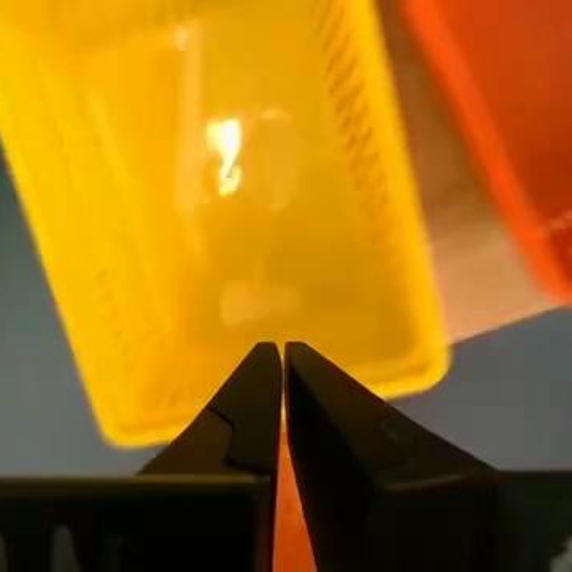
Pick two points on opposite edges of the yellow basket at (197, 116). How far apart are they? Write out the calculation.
True span ≈ 12.1 cm
Opposite edges: (31, 229), (404, 150)
Span in pixels = √((404 − 31)² + (229 − 150)²) = 381 px
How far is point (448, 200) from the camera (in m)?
0.216
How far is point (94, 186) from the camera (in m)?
0.213
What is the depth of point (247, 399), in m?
0.078
